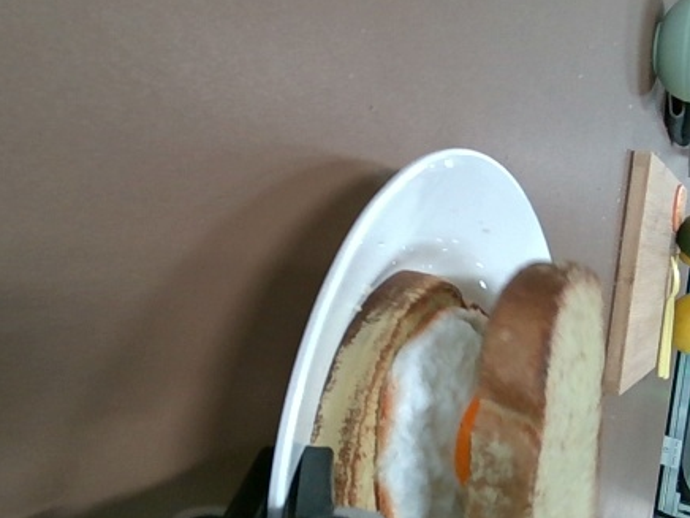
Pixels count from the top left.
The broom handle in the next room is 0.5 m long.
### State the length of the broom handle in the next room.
The broom handle is 0.5 m long.

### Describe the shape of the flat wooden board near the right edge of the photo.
The wooden board is rectangular.

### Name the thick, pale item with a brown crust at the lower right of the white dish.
It is a slice of bread.

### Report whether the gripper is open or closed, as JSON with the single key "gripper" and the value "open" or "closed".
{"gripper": "closed"}

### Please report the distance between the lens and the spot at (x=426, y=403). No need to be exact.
18 centimeters

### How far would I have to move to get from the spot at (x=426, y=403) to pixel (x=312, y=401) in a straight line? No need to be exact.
4 centimeters

